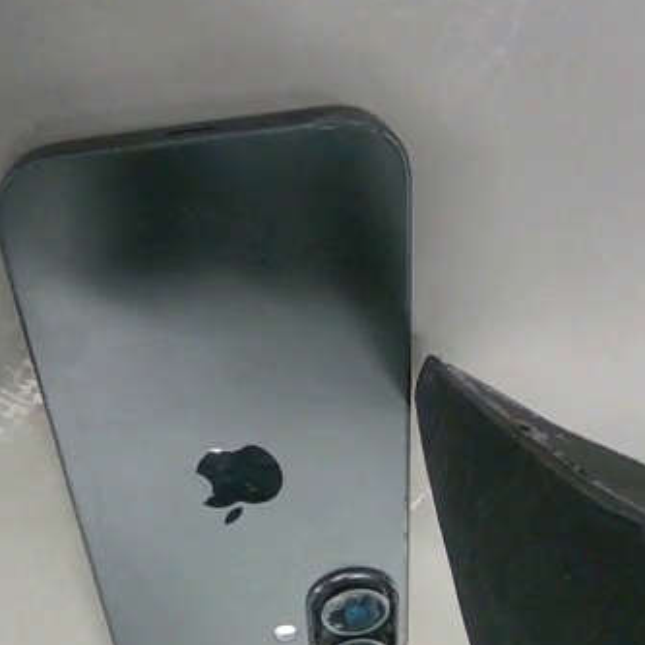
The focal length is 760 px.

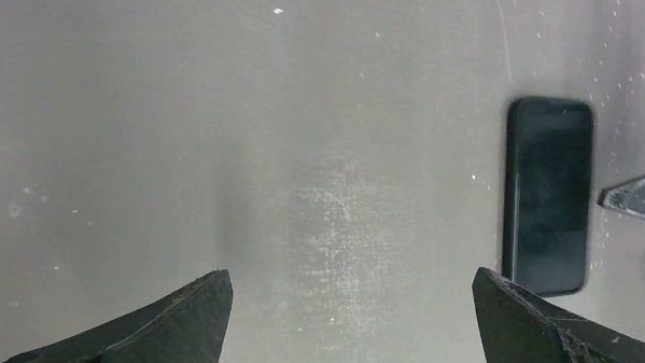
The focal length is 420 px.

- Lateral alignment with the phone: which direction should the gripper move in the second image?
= right
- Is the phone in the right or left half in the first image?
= left
